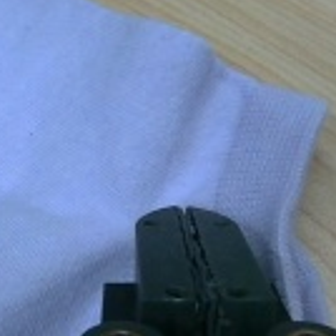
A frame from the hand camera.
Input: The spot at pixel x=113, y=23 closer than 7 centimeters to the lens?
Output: Nope.
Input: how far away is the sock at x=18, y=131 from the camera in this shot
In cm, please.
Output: 11.8
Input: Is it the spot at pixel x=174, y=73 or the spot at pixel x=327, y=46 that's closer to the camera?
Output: spot at pixel x=174, y=73
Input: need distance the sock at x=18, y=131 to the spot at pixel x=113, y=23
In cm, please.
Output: 3.4
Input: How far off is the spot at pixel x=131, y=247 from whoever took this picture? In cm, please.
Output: 9.7
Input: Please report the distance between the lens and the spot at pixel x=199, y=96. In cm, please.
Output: 11.1
